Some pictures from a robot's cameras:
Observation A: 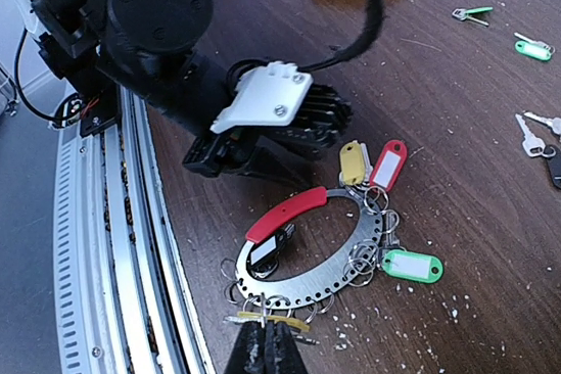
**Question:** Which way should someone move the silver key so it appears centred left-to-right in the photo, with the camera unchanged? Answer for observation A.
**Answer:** left

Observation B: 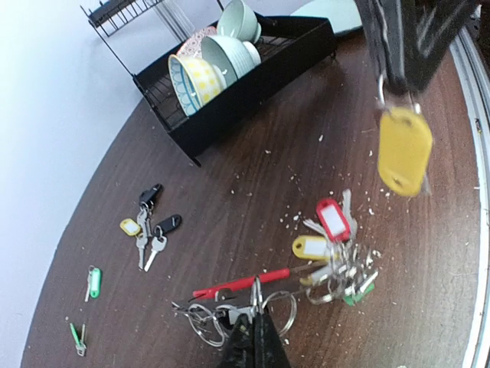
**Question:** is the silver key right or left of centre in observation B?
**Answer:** left

